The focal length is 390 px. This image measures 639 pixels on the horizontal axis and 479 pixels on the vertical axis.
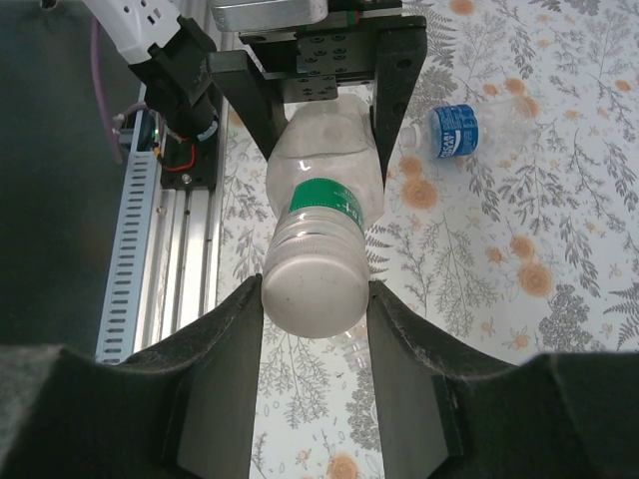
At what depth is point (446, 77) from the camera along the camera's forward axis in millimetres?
587

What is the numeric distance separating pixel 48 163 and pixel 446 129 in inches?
20.56

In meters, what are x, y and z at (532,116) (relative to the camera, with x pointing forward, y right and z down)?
(0.561, 0.304, -0.175)

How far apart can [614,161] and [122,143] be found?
678 millimetres

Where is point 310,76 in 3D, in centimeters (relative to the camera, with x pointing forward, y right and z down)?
(22.8, -0.7, -9.4)

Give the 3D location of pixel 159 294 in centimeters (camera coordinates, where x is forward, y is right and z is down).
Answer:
(45.5, -18.9, 6.6)

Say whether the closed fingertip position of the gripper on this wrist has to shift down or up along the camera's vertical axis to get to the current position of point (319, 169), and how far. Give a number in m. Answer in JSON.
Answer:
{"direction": "up", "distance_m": 0.053}

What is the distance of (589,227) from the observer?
0.497 metres

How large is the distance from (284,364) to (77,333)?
23.7 centimetres

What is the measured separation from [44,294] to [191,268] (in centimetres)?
17.2

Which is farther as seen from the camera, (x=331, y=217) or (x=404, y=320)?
(x=331, y=217)

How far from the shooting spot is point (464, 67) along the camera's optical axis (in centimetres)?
59.5

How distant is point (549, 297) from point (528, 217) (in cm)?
10.6

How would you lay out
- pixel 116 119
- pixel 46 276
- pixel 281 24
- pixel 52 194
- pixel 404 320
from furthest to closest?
pixel 116 119 → pixel 52 194 → pixel 46 276 → pixel 281 24 → pixel 404 320

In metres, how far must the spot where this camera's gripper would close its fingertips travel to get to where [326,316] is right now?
0.012

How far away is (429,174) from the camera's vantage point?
0.523 meters

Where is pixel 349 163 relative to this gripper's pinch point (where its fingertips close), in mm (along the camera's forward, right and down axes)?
(43, 16, -56)

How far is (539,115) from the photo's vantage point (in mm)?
562

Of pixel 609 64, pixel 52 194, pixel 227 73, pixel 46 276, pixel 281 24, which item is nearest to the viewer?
pixel 281 24

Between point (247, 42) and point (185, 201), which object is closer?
point (247, 42)

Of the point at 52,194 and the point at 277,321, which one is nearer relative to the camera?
the point at 277,321

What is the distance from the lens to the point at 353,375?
425mm

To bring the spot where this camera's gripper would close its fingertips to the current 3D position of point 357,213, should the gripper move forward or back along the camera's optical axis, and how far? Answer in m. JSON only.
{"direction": "forward", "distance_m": 0.027}

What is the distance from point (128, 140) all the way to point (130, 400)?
56.8cm

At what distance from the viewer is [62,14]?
62.4 centimetres

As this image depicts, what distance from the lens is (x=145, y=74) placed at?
41.3 centimetres

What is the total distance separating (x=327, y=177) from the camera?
0.193 meters
